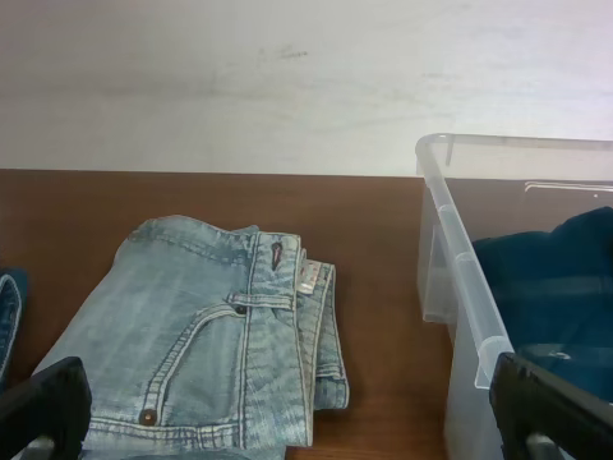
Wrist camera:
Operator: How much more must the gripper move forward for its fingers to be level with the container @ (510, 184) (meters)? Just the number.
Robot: 0.271
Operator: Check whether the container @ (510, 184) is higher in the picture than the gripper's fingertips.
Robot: yes
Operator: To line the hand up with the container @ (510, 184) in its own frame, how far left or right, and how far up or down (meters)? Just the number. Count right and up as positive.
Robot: +0.189, -0.050
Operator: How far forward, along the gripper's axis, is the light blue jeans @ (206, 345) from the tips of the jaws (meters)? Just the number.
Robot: 0.153
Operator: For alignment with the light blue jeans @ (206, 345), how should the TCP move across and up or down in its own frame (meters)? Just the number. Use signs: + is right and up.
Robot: -0.060, -0.126
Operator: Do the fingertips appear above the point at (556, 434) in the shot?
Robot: yes
